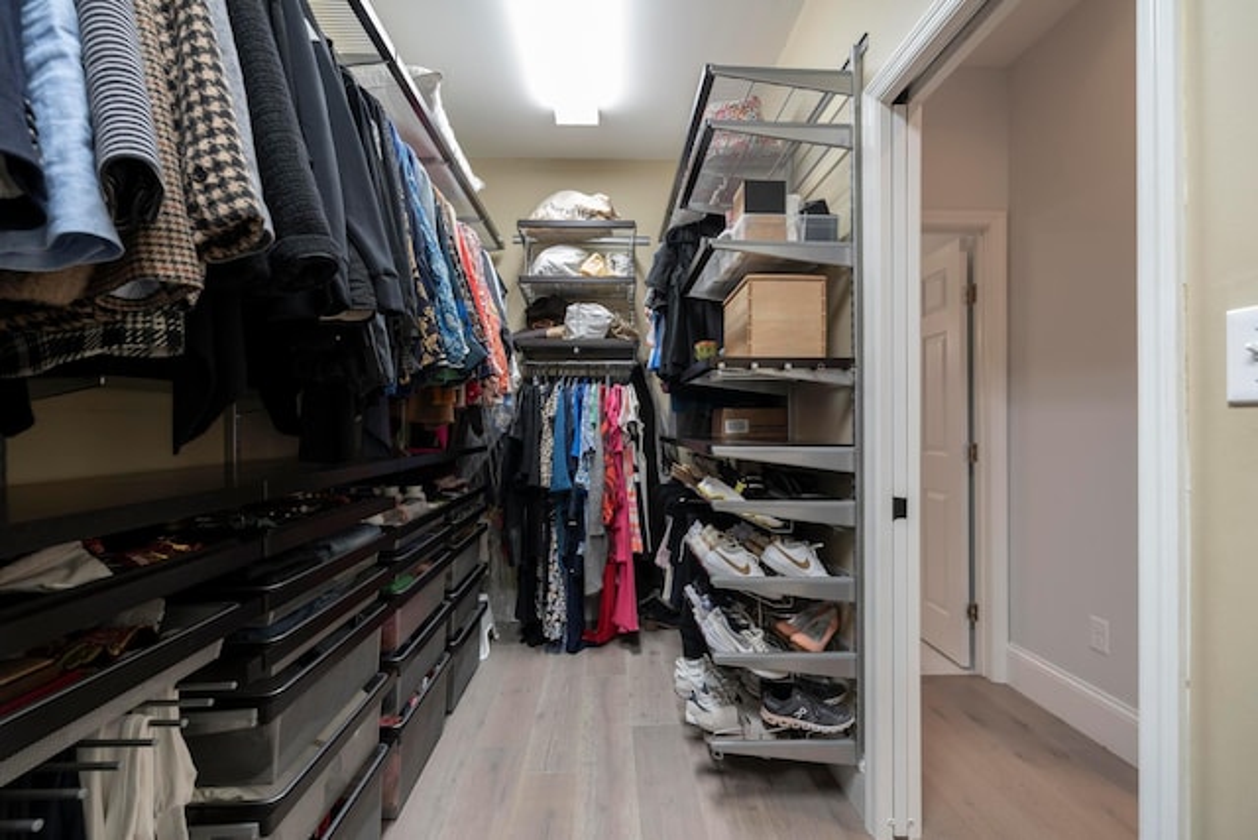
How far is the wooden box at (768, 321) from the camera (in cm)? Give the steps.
Edges: (723, 316), (827, 316)
Actual span parallel to the image plane ≈ 30.2 cm
Span in pixels = 827 − 723 = 104 px
Focal length ≈ 510 px
Depth = focal length × actual span / span in pixels = 510 × 30.2 / 104 = 148.1 cm
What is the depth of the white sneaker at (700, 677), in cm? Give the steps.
Edges: (673, 681), (736, 684)
Actual span parallel to the image plane ≈ 20.8 cm
Span in pixels = √((736 − 673)² + (684 − 681)²) = 63 px
Depth = focal length × actual span / span in pixels = 510 × 20.8 / 63 = 168.4 cm
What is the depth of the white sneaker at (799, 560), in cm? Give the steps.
Edges: (760, 559), (821, 560)
Actual span parallel to the image plane ≈ 17.4 cm
Span in pixels = √((821 − 760)² + (560 − 559)²) = 61 px
Depth = focal length × actual span / span in pixels = 510 × 17.4 / 61 = 145.5 cm
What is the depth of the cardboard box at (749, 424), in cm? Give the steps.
Edges: (711, 424), (788, 424)
Actual span parallel to the image plane ≈ 28.6 cm
Span in pixels = 788 − 711 = 77 px
Depth = focal length × actual span / span in pixels = 510 × 28.6 / 77 = 189.4 cm
